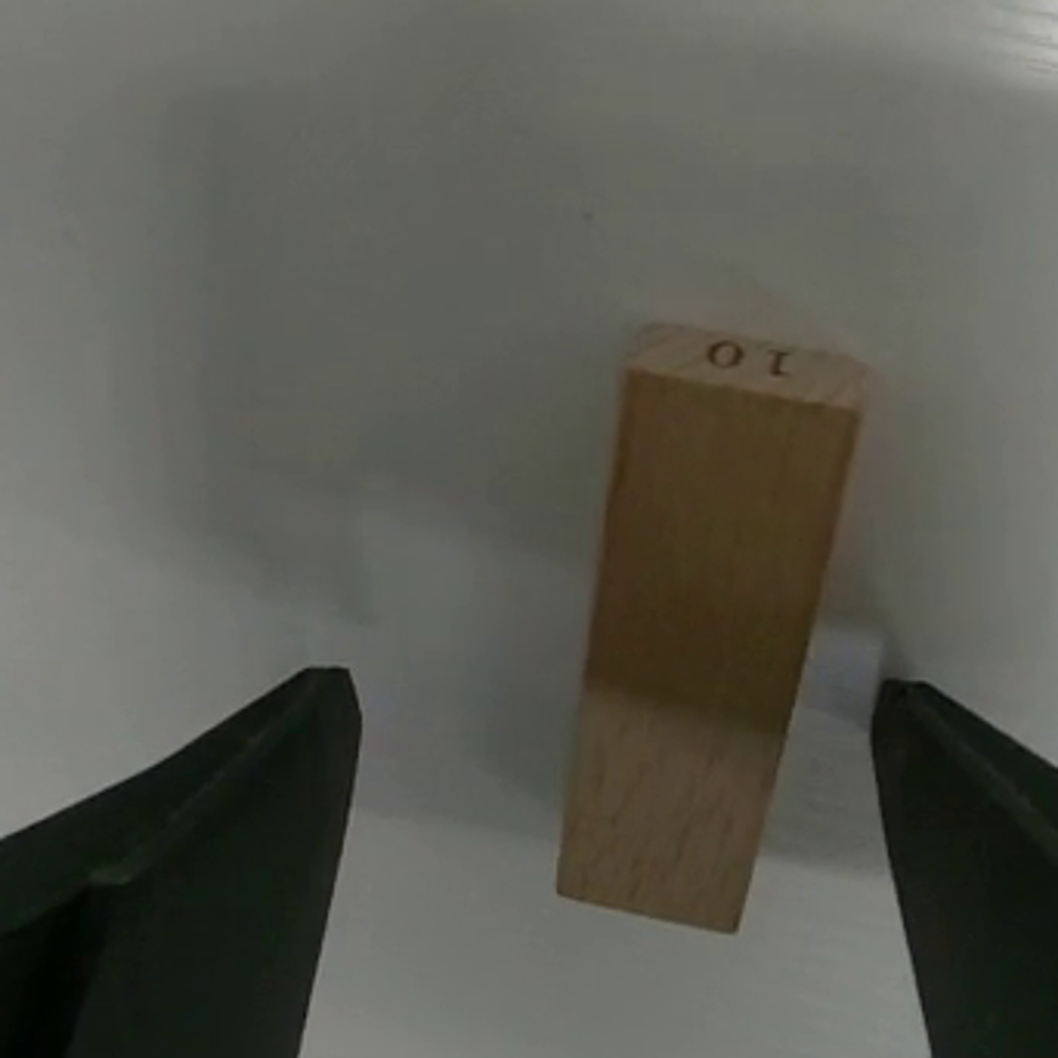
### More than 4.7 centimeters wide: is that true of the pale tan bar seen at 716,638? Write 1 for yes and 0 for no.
0

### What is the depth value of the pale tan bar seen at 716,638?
14 centimeters.

